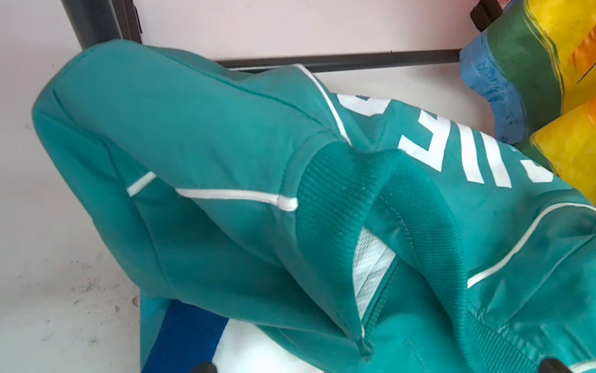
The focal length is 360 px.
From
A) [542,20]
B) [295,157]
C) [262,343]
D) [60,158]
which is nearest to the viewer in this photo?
[295,157]

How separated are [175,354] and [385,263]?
0.409 ft

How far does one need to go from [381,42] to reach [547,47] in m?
0.25

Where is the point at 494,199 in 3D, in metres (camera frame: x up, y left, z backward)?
(-0.009, -0.140, -0.230)

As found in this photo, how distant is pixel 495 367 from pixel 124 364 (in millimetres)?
274

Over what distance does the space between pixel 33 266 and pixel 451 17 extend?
632mm

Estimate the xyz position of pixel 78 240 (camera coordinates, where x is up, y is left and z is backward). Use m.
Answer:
(-0.042, 0.175, -0.346)

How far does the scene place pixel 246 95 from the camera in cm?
15.1

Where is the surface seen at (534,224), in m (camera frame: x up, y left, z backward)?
(-0.024, -0.158, -0.211)

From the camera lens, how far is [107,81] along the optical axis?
158mm

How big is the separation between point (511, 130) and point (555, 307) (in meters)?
0.31

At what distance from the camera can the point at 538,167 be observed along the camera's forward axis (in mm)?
260

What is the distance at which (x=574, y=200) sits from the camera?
0.761 feet

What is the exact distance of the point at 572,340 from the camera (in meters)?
0.15

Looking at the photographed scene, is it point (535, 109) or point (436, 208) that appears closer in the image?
point (436, 208)

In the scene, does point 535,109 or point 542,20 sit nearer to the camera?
point 542,20

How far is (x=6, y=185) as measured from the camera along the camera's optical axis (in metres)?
0.35

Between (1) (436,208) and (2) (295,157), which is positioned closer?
(2) (295,157)

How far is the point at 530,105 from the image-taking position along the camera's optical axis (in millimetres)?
372

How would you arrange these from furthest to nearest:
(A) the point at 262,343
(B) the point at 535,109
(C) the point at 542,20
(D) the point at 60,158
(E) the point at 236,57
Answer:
1. (E) the point at 236,57
2. (B) the point at 535,109
3. (C) the point at 542,20
4. (A) the point at 262,343
5. (D) the point at 60,158

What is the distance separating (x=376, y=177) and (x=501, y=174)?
0.17 metres

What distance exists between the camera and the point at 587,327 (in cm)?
14.8

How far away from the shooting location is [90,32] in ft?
0.77
